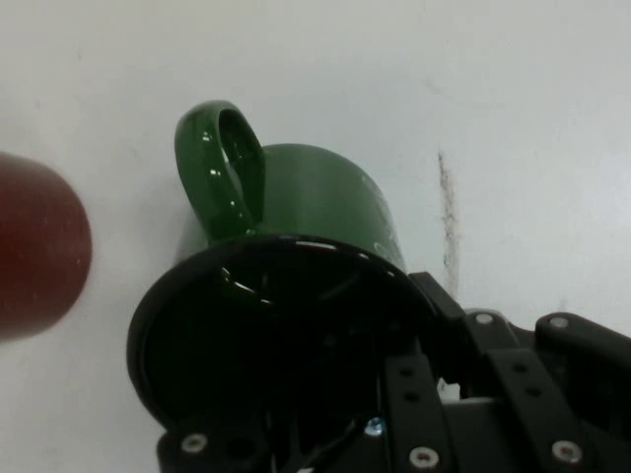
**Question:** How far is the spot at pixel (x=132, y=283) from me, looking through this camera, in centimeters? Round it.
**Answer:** 28

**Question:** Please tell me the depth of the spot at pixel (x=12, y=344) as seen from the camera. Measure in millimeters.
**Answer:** 286

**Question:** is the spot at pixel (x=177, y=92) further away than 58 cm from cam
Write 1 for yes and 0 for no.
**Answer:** 0

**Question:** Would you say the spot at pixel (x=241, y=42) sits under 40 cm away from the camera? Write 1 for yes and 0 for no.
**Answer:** 1

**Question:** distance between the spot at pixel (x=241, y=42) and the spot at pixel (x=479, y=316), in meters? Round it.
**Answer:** 0.19

